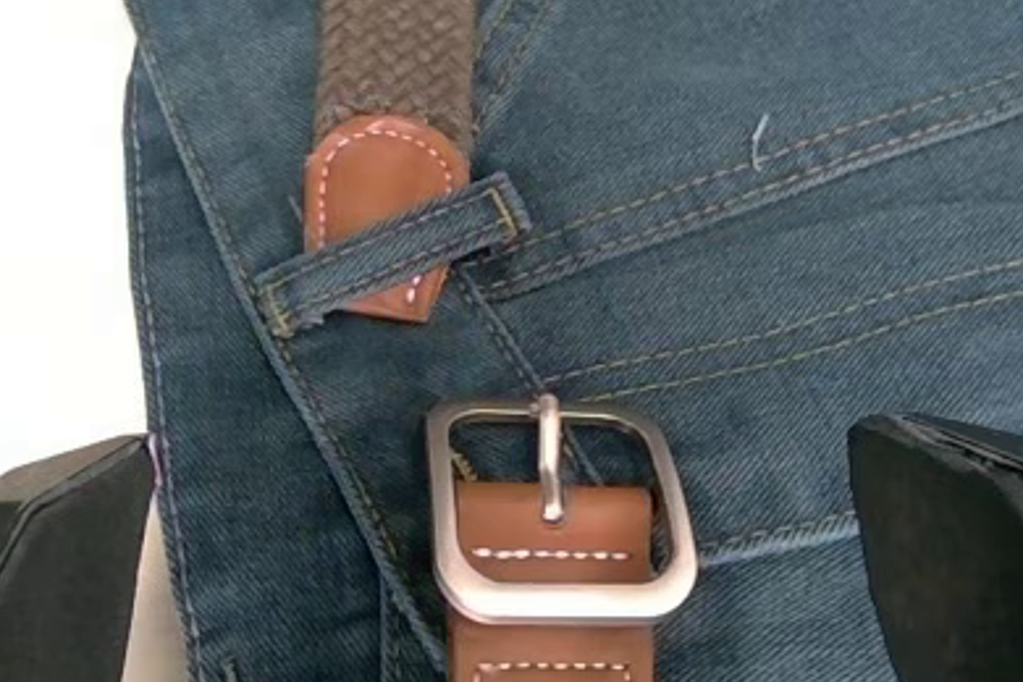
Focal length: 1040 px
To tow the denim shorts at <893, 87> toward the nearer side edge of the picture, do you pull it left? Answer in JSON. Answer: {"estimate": "no"}
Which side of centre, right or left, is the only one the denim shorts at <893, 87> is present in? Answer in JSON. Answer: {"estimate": "right"}
